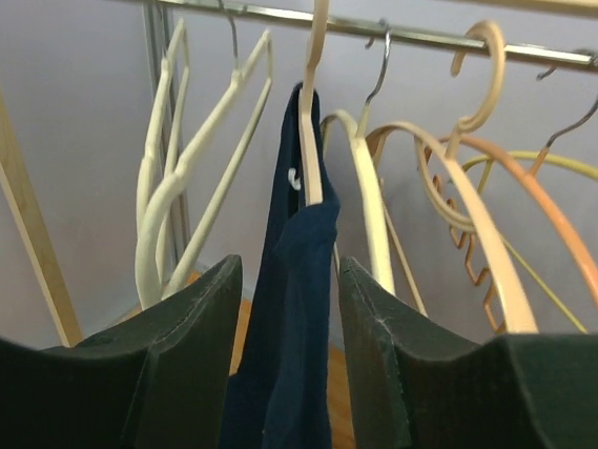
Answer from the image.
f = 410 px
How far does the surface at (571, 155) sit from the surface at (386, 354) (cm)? About 46.9cm.
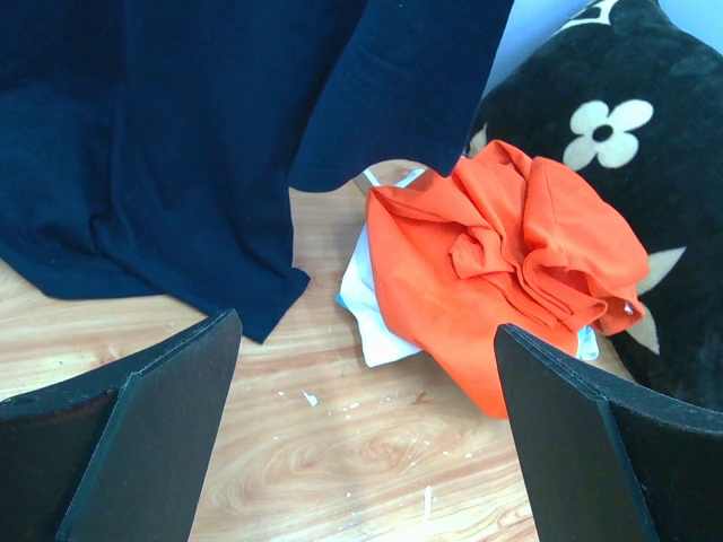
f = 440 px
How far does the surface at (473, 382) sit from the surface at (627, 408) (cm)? About 30.0cm.
